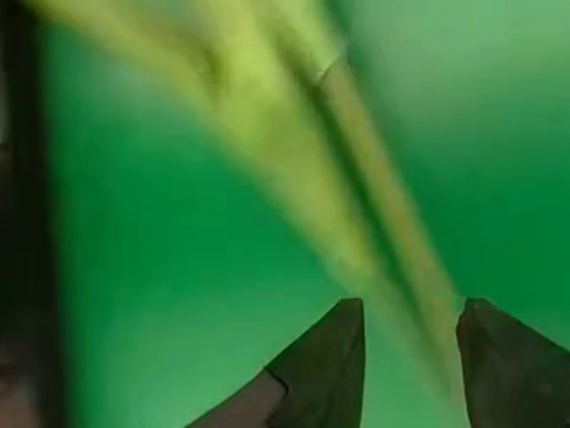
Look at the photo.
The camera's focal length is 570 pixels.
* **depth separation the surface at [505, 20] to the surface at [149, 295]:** 56 mm
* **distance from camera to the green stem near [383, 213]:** 141 mm
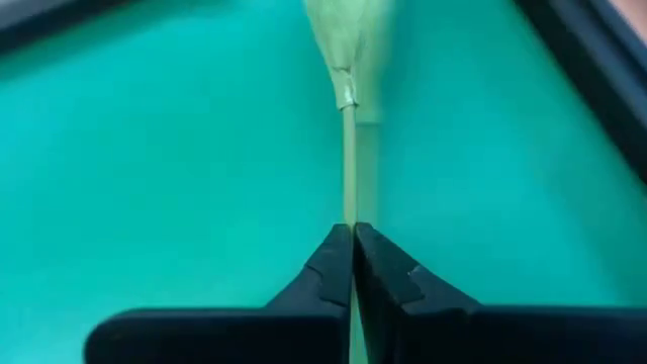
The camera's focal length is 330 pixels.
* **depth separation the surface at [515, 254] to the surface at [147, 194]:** 40 mm
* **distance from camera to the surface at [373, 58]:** 169 mm
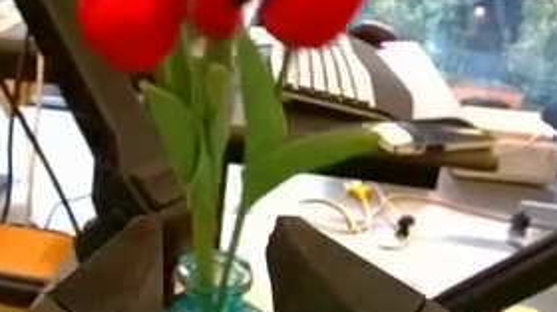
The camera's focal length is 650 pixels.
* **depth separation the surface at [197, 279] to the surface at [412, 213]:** 2374 mm
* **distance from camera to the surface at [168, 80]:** 333 mm
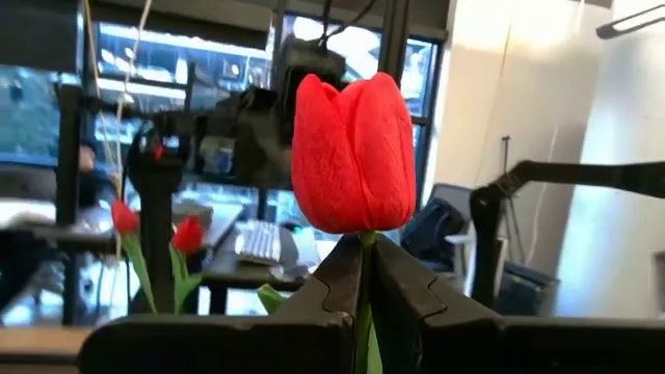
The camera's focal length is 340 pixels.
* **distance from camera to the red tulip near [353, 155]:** 91 mm
